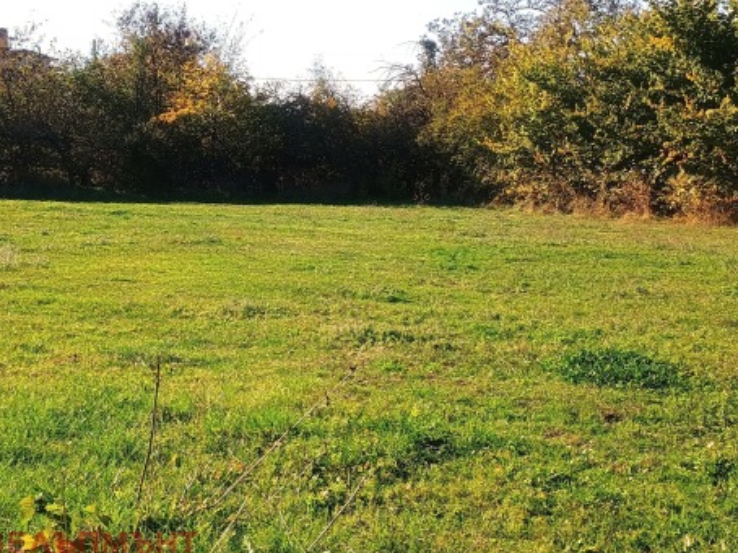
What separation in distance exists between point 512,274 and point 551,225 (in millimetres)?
8356

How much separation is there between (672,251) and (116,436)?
35.4ft

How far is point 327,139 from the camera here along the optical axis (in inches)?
1174

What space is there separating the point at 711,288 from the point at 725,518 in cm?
638

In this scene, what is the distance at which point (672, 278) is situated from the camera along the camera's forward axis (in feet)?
34.8

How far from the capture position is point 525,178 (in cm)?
2446

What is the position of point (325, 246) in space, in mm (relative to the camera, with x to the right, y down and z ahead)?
(-688, -482, 13478)

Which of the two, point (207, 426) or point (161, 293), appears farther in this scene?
point (161, 293)

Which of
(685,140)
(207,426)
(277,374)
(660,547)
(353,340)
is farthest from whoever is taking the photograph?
(685,140)

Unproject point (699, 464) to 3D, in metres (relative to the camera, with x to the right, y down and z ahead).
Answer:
(1.69, 0.95, 4.60)

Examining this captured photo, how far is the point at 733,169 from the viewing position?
1858 centimetres

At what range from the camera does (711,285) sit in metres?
10.1

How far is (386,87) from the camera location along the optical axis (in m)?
32.3

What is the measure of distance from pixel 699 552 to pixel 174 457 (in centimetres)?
239

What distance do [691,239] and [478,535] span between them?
1300cm

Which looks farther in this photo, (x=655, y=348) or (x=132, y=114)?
(x=132, y=114)

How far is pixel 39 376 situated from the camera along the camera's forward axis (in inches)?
218

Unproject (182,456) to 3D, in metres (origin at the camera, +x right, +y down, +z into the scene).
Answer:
(-0.94, 0.90, 4.32)

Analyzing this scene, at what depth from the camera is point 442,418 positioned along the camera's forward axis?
510 cm

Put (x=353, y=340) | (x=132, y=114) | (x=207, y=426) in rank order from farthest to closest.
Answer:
(x=132, y=114) > (x=353, y=340) > (x=207, y=426)

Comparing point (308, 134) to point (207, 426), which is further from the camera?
point (308, 134)

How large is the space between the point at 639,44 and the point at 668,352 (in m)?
15.1

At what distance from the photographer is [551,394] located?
5728 mm
